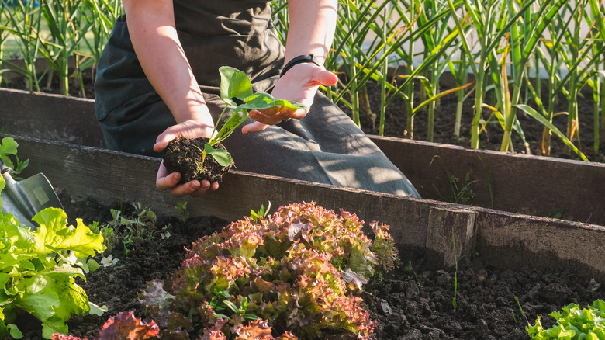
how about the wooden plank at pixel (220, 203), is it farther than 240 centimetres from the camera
no
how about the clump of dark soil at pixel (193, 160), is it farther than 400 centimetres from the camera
no
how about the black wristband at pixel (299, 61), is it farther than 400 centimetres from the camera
no
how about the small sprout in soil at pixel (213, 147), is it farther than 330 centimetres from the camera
no
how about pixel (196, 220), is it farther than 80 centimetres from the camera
yes
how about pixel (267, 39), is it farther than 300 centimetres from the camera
no
